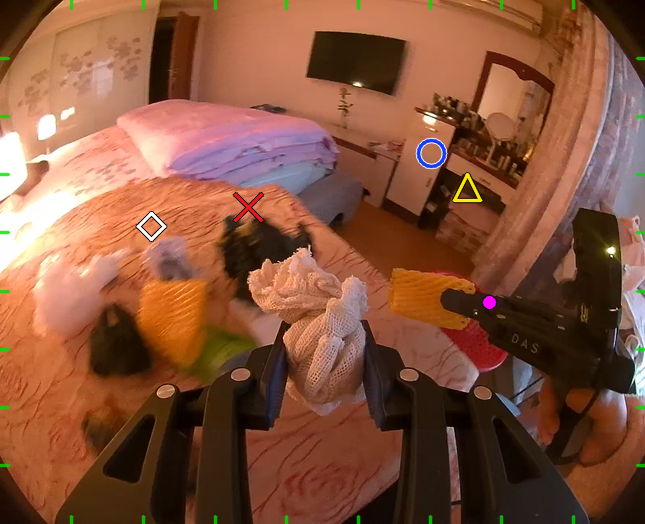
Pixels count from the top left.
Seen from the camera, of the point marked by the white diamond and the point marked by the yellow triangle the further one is the point marked by the yellow triangle.
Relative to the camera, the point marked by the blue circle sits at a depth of 1339 millimetres.
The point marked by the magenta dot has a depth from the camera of 159 millimetres.
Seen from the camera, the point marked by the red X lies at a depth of 373 millimetres.
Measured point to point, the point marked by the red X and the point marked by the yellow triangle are 1700 millimetres apart.
